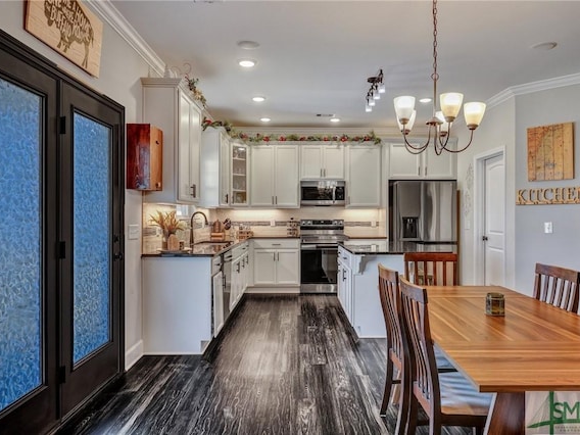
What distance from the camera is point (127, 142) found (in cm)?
330

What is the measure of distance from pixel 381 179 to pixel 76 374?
16.5ft

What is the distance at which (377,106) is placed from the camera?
535 centimetres

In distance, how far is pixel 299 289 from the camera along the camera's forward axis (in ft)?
20.6

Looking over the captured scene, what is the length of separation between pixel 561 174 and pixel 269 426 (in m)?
3.88

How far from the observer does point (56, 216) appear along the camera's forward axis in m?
2.35

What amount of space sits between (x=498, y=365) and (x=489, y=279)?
433 centimetres

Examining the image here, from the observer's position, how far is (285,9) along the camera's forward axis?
112 inches

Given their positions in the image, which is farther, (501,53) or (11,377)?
(501,53)

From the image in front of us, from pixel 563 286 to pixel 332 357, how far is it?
185cm

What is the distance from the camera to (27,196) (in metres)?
2.13

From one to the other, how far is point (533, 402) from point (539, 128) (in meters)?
4.03

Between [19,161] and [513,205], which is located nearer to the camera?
[19,161]

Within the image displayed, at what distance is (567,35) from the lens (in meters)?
3.22

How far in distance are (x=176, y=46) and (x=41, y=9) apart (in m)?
1.46

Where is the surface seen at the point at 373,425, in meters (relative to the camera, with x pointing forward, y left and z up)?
(2.37, -0.48, -1.21)

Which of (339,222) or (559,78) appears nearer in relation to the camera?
(559,78)

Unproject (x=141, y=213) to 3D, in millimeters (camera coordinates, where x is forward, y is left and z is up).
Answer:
(3622, 1291, 31)

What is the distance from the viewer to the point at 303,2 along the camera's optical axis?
276 cm

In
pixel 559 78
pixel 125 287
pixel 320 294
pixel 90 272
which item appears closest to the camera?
pixel 90 272

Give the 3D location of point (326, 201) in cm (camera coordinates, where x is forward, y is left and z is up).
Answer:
(651, -58, 25)

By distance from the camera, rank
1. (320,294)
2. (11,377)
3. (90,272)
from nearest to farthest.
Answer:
(11,377), (90,272), (320,294)

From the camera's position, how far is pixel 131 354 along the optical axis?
338 centimetres
